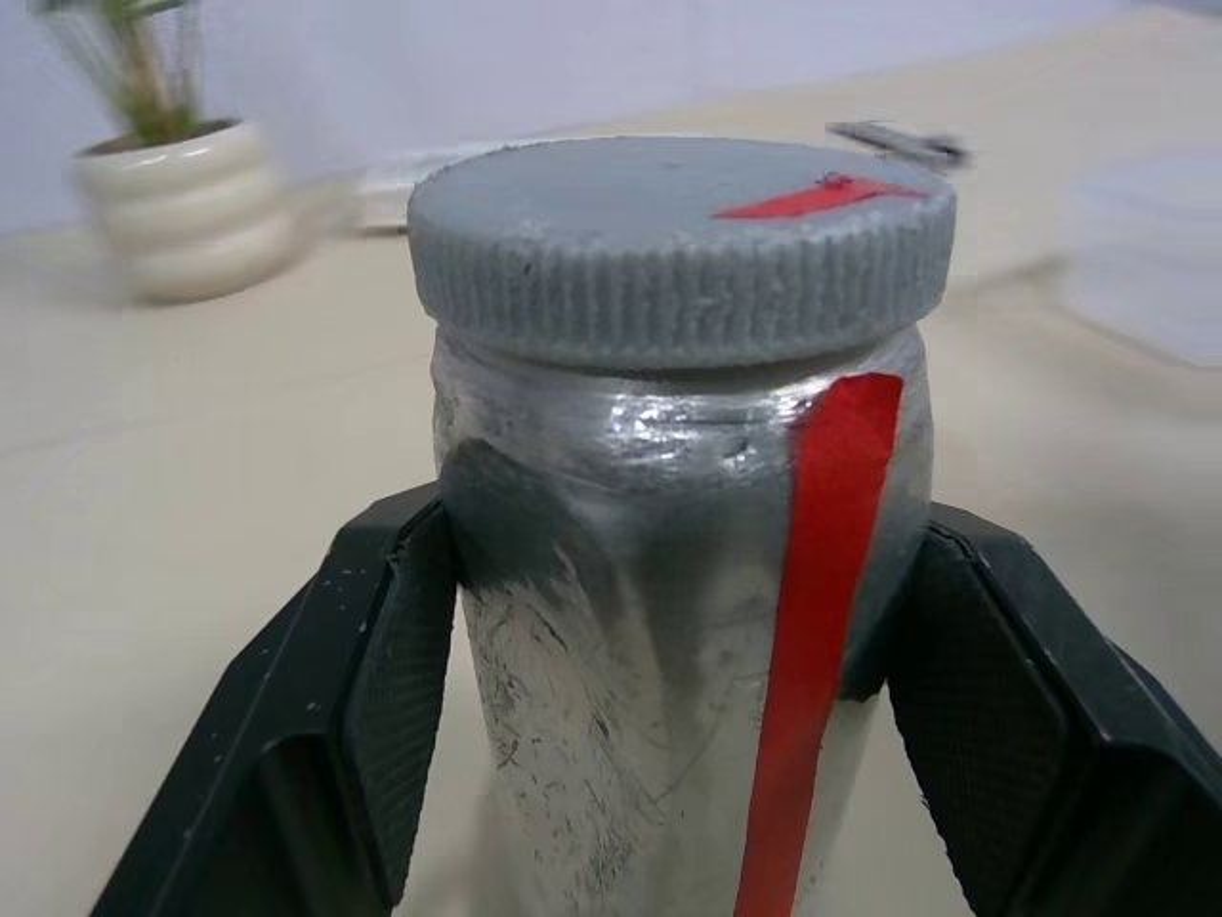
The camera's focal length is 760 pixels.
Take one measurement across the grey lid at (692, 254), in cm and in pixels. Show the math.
True size ≈ 4.7 cm
Opposite edges: (413, 254), (949, 254)
Size in the image = 949 − 413 = 536 px
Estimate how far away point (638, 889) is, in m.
0.087
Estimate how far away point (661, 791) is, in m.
0.077
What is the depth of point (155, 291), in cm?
38.9
